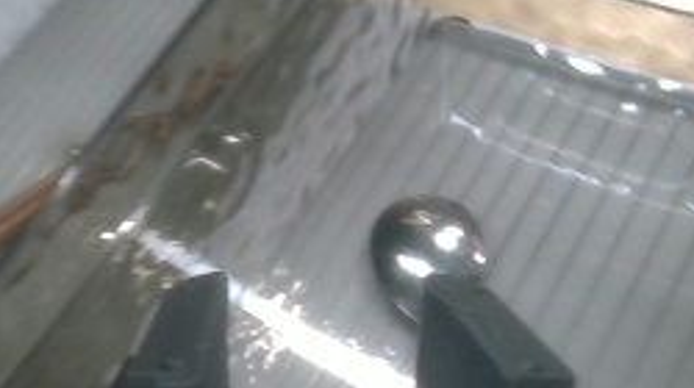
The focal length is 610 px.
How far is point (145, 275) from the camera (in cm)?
16.9
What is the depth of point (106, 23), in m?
0.29
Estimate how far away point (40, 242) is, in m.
0.15
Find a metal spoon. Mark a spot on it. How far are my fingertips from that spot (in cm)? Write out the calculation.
Where the fingertips would meet: pixel (319, 315), depth ≈ 11.2 cm
Metal spoon: pixel (428, 248), depth ≈ 20.4 cm
Forward = object depth - fingertip depth = 20.4 - 11.2 = 9.2 cm
Right of the fingertips ≈ 4.5 cm
Down from the fingertips ≈ -1.7 cm
Distance = √(forward² + right² + down²) = √(9.2² + 4.5² + (-1.7)²) = 10.4 cm
